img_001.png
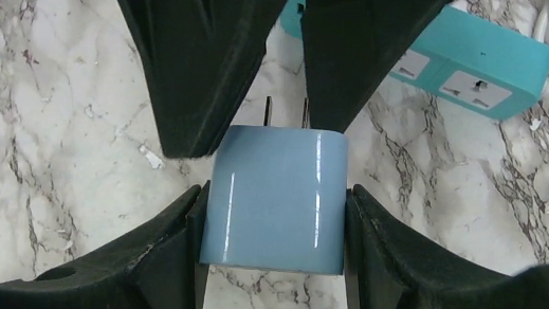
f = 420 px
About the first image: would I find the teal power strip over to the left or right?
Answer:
right
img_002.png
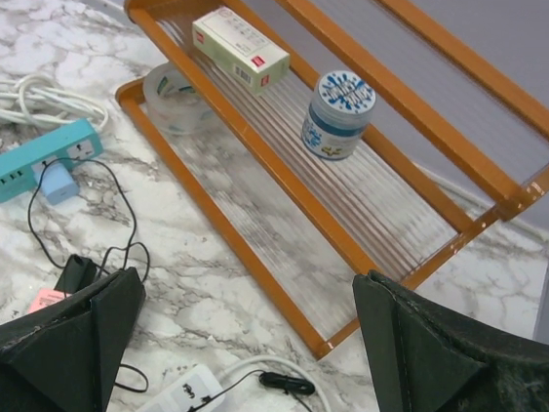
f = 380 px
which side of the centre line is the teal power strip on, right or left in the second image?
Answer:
left
